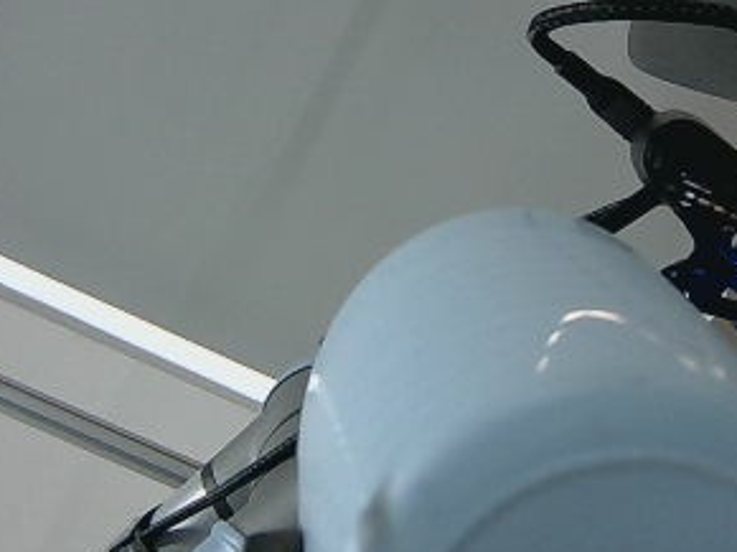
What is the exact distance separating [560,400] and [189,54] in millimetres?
2317

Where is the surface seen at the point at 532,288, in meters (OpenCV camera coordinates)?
(0.020, 0.002, 0.143)

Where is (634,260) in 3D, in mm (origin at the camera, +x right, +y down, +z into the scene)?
(38, -2, 167)

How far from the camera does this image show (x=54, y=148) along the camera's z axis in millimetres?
2424

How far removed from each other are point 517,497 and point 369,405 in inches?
1.11

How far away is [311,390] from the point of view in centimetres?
16.5

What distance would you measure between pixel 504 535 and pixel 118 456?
143.7 cm

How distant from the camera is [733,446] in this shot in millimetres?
115

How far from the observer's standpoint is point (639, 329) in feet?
0.43

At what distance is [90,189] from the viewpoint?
8.012 feet

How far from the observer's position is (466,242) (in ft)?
0.53

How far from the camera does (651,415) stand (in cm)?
11.5

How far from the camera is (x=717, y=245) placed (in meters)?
0.32

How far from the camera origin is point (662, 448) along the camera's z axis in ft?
0.37

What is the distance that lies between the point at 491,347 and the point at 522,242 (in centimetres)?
3.4

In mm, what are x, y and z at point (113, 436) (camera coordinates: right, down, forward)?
(-307, 191, 1492)

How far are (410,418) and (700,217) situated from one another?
0.22 m

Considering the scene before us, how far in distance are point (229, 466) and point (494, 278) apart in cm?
40.6
